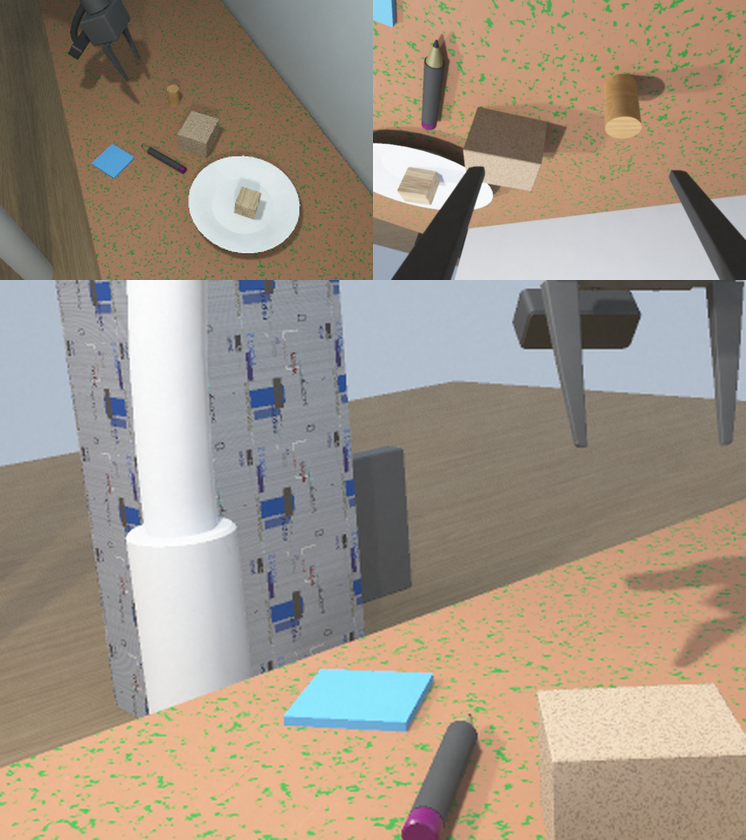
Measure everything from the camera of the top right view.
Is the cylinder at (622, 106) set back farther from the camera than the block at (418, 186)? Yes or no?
No.
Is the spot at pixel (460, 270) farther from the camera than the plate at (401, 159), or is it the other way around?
Of the two, the spot at pixel (460, 270) and the plate at (401, 159), the farther is the spot at pixel (460, 270).
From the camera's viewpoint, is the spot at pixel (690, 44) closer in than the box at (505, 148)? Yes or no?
Yes.
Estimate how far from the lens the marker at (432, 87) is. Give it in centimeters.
Looking through the camera, the marker at (432, 87) is about 23.3 cm away.
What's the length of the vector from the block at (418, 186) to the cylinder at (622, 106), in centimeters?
The direct distance between the block at (418, 186) and the cylinder at (622, 106) works out to 31.5 cm.
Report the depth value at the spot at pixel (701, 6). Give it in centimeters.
From the lens, the spot at pixel (701, 6) is about 17.3 cm away.
